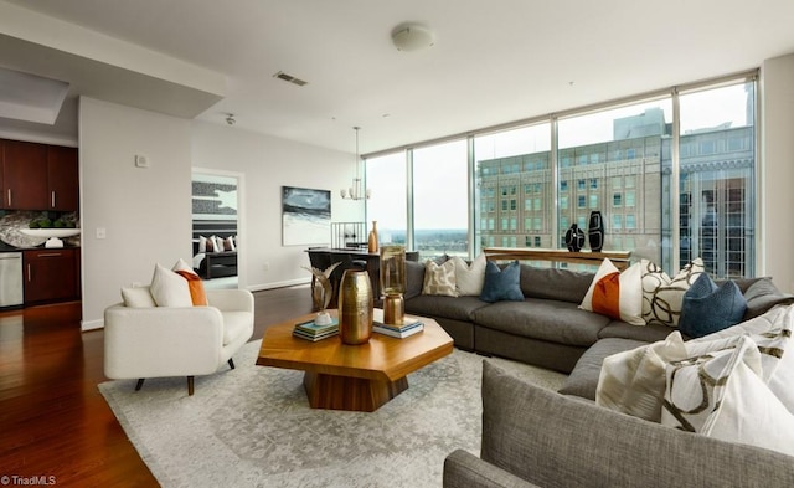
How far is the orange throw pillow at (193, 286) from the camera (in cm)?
273.4
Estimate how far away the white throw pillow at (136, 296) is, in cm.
243.6
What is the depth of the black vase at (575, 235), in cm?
428.1
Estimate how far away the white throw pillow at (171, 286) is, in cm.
249.4
